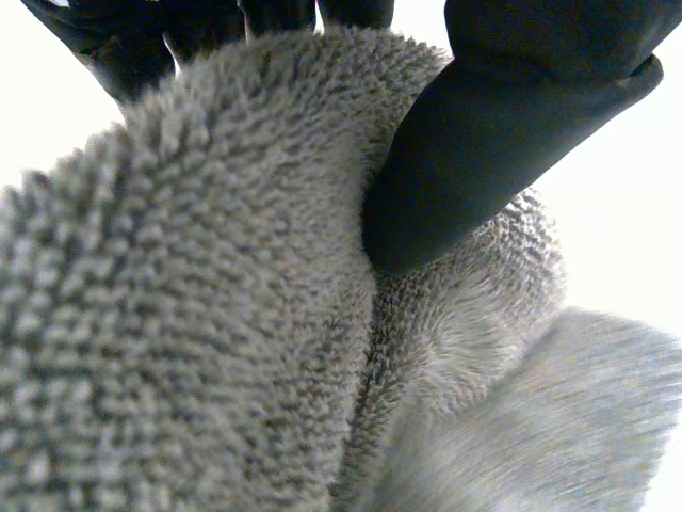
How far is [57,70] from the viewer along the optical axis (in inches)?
20.90

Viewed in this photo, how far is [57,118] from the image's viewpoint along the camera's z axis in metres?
0.550

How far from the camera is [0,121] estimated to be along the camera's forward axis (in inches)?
20.50

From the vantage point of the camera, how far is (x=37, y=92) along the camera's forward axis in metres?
0.529

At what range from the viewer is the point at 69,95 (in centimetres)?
54.7

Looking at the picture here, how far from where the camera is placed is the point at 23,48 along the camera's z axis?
0.506 m

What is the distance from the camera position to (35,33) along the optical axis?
50.7 cm
